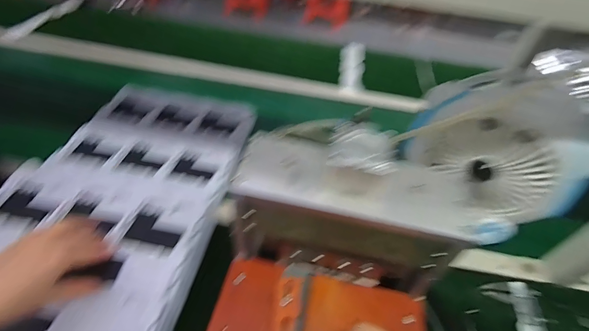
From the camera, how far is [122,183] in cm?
52.5

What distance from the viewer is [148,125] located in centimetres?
66.5

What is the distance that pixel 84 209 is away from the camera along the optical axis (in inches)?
18.43

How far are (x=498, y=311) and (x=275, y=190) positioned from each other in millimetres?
430

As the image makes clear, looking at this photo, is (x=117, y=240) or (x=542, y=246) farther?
(x=542, y=246)

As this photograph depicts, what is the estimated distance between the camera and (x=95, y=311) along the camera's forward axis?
0.373 m

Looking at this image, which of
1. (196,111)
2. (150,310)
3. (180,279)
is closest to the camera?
(150,310)

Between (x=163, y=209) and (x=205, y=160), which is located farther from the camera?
(x=205, y=160)

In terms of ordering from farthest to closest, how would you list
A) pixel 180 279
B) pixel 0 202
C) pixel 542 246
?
pixel 542 246
pixel 0 202
pixel 180 279

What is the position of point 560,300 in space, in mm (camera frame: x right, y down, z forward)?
(458, 233, 529)

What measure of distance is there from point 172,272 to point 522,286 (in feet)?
1.786

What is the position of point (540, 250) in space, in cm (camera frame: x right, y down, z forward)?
(44.3, 15.3, 55.4)

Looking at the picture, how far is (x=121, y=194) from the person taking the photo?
499 mm

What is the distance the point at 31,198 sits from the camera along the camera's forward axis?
1.553 ft

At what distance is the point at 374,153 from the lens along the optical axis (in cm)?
27.1

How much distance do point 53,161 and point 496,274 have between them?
0.794 m

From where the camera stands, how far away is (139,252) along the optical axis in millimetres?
422

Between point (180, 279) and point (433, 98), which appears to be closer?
point (180, 279)

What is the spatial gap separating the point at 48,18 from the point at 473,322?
1.363 metres

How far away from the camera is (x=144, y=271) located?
406 millimetres

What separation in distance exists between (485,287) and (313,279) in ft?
1.074

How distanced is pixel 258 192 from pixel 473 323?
0.405m

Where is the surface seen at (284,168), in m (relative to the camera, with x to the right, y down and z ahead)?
(-0.010, 0.003, 0.306)
